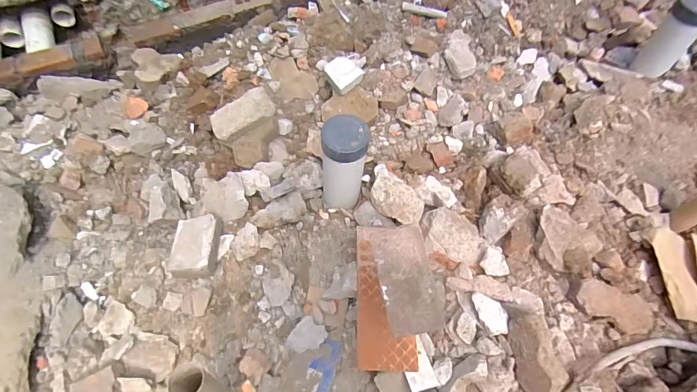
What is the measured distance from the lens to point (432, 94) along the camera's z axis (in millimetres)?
1435

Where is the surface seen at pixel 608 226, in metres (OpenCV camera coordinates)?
(0.721, 0.085, 1.094)

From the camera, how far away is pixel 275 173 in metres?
1.263

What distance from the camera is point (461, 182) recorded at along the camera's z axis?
118.3cm

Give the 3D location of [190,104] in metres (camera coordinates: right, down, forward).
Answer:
(-0.561, -0.324, 1.401)

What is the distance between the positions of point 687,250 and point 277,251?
110.7 cm

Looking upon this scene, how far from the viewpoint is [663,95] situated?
4.395ft

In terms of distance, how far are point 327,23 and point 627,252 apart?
50.20 inches

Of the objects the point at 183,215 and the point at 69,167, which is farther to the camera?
the point at 69,167

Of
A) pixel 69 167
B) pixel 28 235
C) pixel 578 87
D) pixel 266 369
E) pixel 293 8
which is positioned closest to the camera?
pixel 266 369

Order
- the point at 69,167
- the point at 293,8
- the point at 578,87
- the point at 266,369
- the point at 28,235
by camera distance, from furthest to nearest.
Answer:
the point at 293,8
the point at 578,87
the point at 69,167
the point at 28,235
the point at 266,369

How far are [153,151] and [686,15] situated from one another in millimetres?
1747

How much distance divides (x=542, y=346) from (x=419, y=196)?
0.503m

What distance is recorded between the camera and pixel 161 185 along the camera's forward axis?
126.7 cm

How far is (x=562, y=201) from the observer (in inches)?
44.05

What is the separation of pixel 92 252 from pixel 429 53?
1291 millimetres

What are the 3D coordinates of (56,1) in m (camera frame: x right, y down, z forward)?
(-1.361, -0.908, 1.843)

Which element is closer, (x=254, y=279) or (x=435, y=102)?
(x=254, y=279)

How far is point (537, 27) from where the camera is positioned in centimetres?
163.4

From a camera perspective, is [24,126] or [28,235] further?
[24,126]

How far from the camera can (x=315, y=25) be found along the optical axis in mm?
1553

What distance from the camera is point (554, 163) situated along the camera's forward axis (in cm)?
121.2

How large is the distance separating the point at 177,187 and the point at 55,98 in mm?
597
